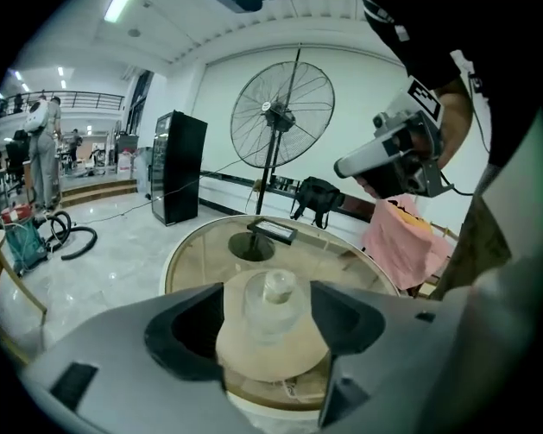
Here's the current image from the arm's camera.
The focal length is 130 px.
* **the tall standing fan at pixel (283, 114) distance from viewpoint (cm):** 75.8
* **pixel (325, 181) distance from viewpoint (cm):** 133.0
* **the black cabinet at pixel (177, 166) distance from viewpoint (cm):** 101.7
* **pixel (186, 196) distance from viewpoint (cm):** 122.3
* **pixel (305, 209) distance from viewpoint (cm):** 141.0
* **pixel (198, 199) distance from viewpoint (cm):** 192.4
